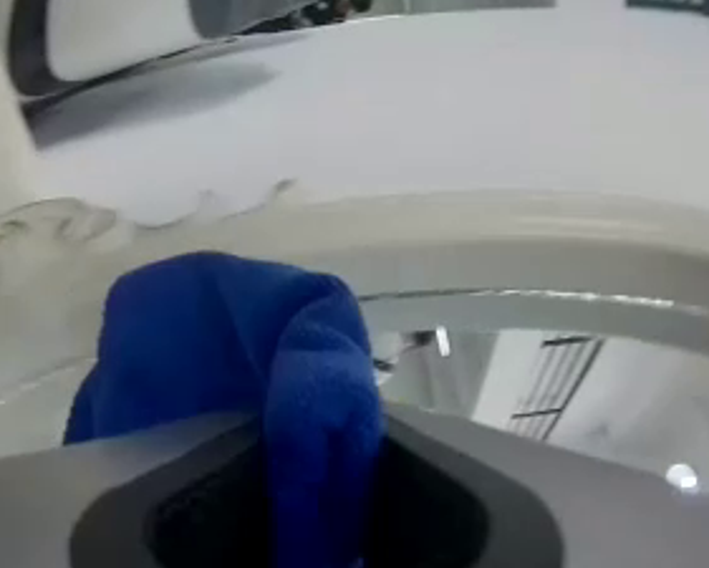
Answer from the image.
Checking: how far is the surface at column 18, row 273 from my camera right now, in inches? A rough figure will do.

I'd say 8 inches.

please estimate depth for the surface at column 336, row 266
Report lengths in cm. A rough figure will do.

Maybe 19 centimeters.

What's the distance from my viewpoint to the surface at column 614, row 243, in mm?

167 millimeters or so.

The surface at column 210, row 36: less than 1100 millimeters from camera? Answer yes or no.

Yes

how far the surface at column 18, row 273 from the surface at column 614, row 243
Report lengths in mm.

The distance is about 348 millimeters.

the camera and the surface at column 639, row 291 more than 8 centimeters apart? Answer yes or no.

Yes

